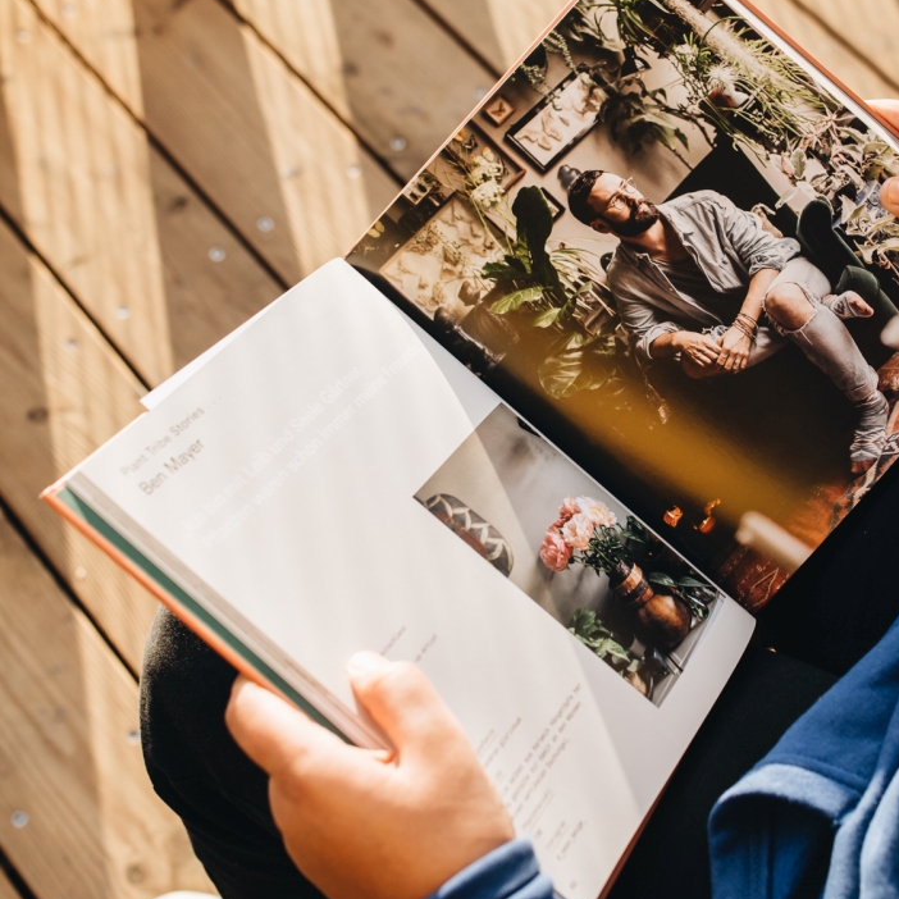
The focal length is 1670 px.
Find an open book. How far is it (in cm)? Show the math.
Position in the image: (561, 402)
Opposite edges: (277, 687), (861, 103)
Size in the image = √((861 - 277)² + (687 - 103)²) = 826 px
True size ≈ 41.1 cm
Distance from the camera = focal length · true size / size in the image = 1670 · 41.1 / 826 = 83.1 cm
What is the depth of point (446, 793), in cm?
73.3
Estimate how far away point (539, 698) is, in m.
0.794
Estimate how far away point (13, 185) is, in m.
1.316
